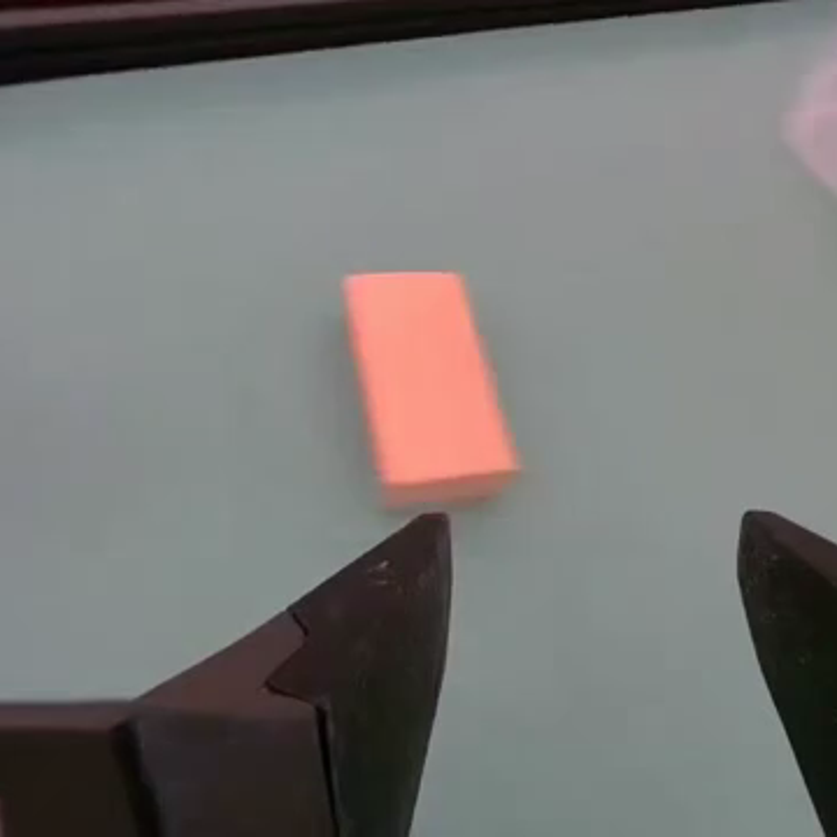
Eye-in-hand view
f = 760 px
Q1. How far is the salmon pink block located at (435, 421) laterally from where the fingertips are?
A: 3.1 cm to the right
B: 3.1 cm to the left
A1. B: 3.1 cm to the left

Q2. How far must I push the gripper forward so the fingertips line up with the salmon pink block located at (435, 421)?
A: 3.6 cm
B: 7.6 cm
C: 16.0 cm
D: 33.9 cm
A2. B: 7.6 cm

